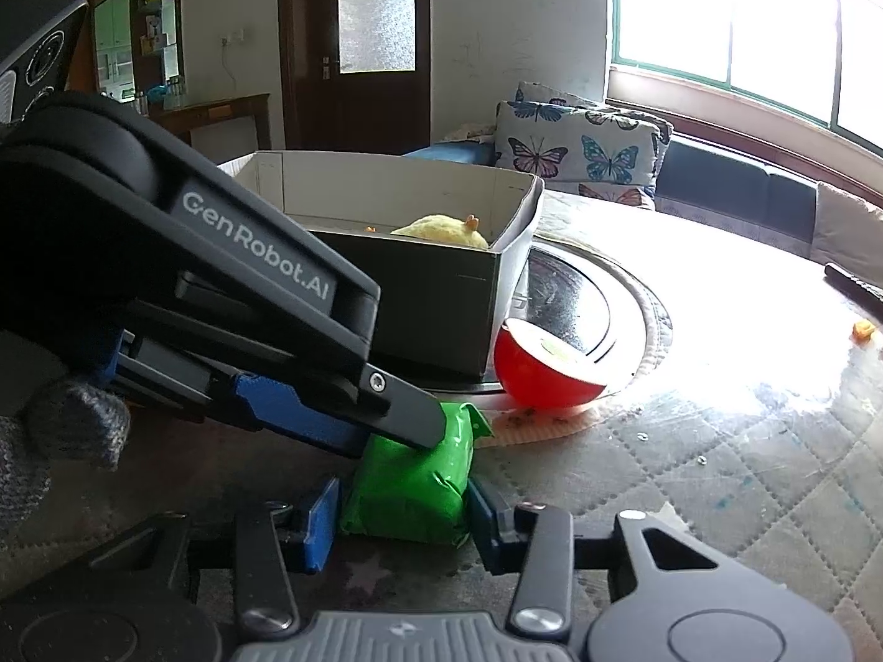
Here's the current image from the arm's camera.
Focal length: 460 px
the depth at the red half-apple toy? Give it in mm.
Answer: 198 millimeters
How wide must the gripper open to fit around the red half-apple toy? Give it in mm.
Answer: 52 millimeters
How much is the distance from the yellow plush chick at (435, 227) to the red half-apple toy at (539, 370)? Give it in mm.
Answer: 110 millimeters
